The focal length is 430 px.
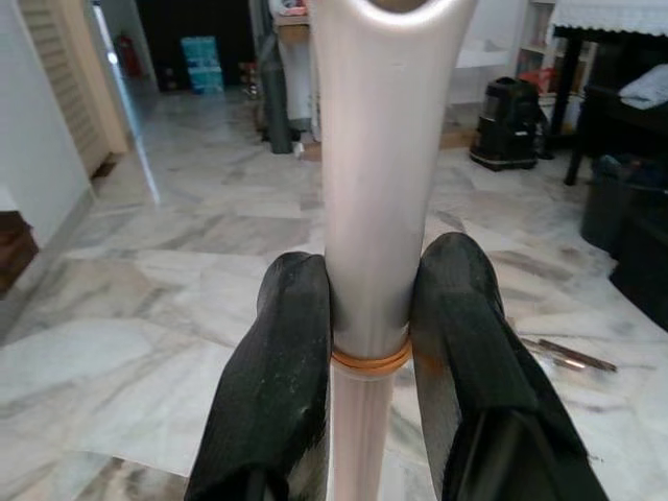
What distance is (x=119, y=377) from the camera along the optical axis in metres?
1.079

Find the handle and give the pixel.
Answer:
(371, 209)

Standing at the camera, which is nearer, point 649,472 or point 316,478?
point 316,478

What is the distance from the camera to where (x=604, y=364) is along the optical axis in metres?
1.052

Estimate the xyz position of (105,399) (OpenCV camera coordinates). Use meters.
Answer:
(-0.563, 0.358, 1.025)

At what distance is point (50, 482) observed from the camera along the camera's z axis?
2.849 feet

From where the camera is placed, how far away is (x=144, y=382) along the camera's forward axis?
1064mm

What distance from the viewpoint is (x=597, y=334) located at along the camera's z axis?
1.146 metres

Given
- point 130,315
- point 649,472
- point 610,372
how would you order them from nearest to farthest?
point 649,472 → point 610,372 → point 130,315

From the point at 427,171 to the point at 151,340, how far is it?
49.47 inches

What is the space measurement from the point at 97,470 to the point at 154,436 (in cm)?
11.9

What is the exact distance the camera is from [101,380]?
3.515ft

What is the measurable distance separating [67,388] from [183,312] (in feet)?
1.133

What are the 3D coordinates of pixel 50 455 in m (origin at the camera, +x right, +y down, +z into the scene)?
(-0.619, 0.439, 0.913)

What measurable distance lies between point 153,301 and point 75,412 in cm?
40.5

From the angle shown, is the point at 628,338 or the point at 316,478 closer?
the point at 316,478

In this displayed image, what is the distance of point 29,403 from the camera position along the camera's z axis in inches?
40.20

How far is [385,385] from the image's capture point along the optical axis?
118 millimetres
